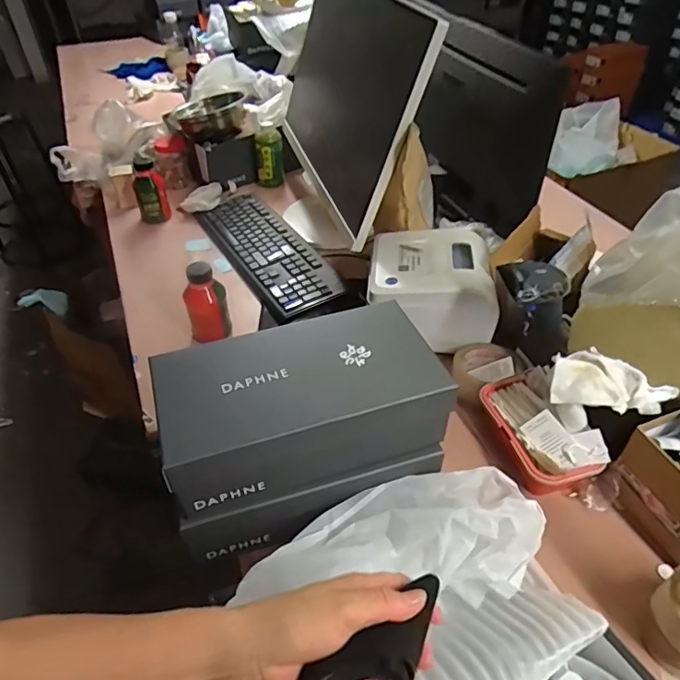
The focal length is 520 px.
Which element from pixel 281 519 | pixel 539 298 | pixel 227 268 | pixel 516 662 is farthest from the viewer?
pixel 227 268

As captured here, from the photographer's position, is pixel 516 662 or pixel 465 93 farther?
pixel 465 93

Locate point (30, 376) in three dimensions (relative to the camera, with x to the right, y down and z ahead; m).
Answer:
(-0.998, 0.118, 1.651)

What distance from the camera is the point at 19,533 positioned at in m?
1.327

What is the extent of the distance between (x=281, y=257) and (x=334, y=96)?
421 mm

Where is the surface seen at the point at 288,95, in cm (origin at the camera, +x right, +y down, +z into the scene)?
(-12.3, -58.1, 127.4)

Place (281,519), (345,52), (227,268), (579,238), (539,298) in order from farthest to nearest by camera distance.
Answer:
(345,52)
(227,268)
(579,238)
(539,298)
(281,519)

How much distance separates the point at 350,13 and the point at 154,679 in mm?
1157

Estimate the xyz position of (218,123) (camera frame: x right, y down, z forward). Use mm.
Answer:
(-274, -487, 1194)

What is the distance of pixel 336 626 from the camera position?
32.4cm

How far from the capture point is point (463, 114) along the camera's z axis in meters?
0.938

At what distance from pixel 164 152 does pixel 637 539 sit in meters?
1.166

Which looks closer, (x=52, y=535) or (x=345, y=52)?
(x=345, y=52)

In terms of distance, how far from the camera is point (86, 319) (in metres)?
1.402

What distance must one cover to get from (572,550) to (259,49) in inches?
54.07

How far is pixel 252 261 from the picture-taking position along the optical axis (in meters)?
1.013

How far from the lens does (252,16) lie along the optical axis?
4.720ft

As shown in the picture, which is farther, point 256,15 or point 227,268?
point 256,15

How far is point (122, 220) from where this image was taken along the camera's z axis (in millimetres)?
1150

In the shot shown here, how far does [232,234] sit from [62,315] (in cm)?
65.8

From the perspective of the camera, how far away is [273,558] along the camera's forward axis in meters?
0.484

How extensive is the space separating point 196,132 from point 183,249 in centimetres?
28.8

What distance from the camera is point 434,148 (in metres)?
1.050
